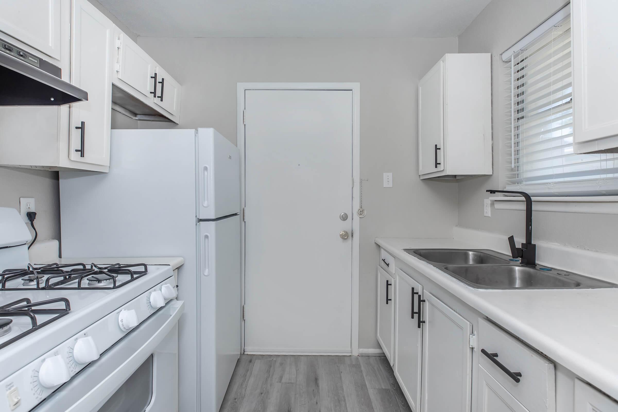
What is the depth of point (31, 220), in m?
1.45
